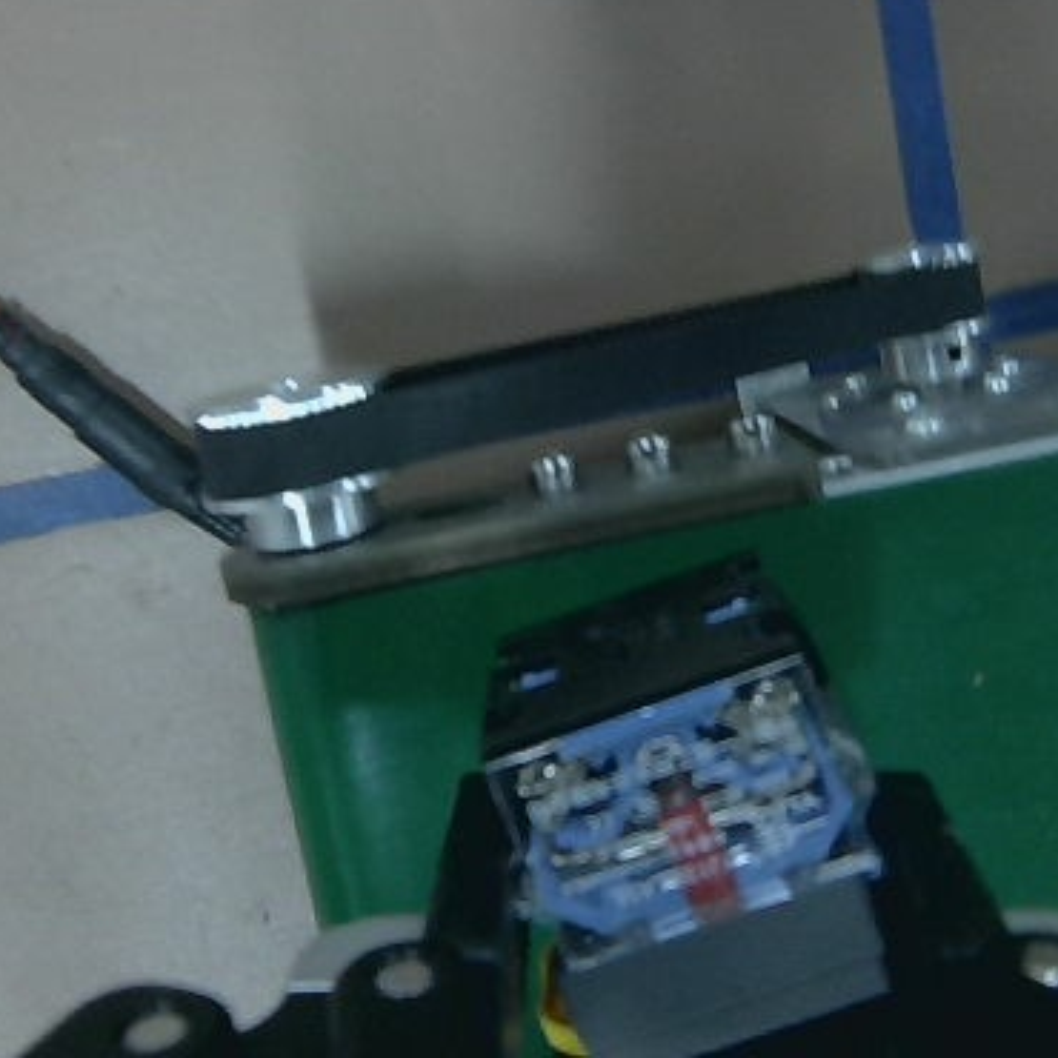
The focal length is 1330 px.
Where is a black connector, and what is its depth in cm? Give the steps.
Location: (104, 413)
Edge pixels: (95, 449), (142, 396)
Span in the image = √((142 − 95)² + (449 − 396)²) = 71 px
Physical span ≈ 1.3 cm
Distance from the camera = focal length × physical span ÷ span in the image = 1330 × 1.3 ÷ 71 = 24.4 cm
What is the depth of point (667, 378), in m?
0.19
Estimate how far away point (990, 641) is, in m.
0.19
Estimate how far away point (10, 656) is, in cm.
24.1
